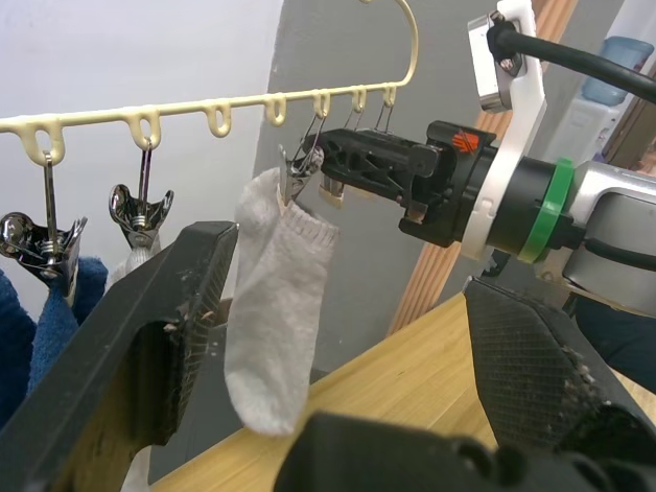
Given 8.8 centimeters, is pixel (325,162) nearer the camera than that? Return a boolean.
False
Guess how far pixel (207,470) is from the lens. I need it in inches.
10.7 inches from the camera.
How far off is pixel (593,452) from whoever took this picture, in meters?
Around 0.060 meters.
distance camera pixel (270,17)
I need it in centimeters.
It's roughly 83.8 centimeters from the lens.
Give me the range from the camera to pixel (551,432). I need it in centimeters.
It's 6.6 centimeters away.
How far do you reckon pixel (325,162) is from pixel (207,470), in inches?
I get 8.5 inches.
